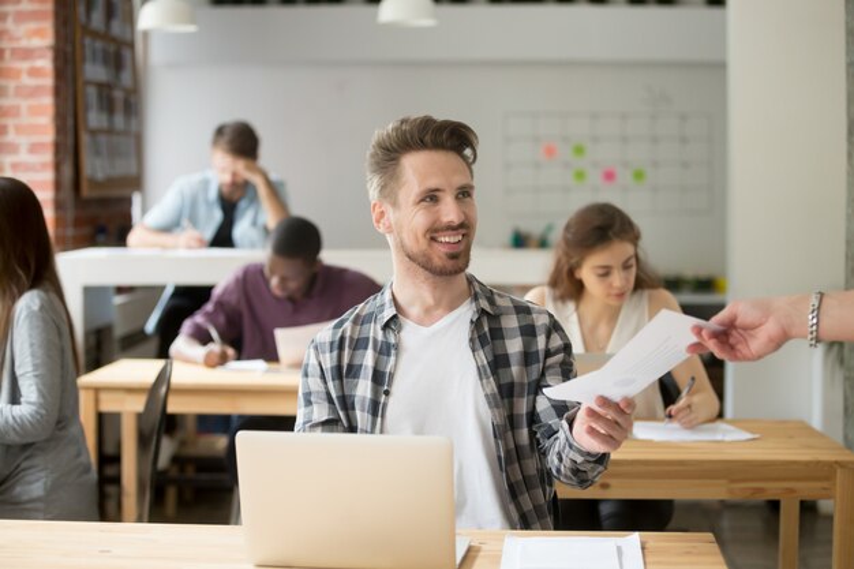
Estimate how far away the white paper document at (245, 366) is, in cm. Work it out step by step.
Opposite edges: (223, 365), (268, 365)
Real size ≈ 16.8 cm
Size in pixels = 268 - 223 = 45 px
Focal length ≈ 1250 px
Distance = focal length * real size / size in pixels = 1250 * 16.8 / 45 = 466.7 cm
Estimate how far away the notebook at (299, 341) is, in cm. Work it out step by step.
Opposite edges: (280, 365), (332, 321)
Real size ≈ 24.2 cm
Size in pixels = sqrt((332 - 280)^2 + (365 - 321)^2) = 68 px
Distance = focal length * real size / size in pixels = 1250 * 24.2 / 68 = 444.9 cm
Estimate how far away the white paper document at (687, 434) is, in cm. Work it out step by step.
Opposite edges: (632, 434), (756, 434)
Real size ≈ 35.3 cm
Size in pixels = 756 - 632 = 124 px
Distance = focal length * real size / size in pixels = 1250 * 35.3 / 124 = 355.8 cm
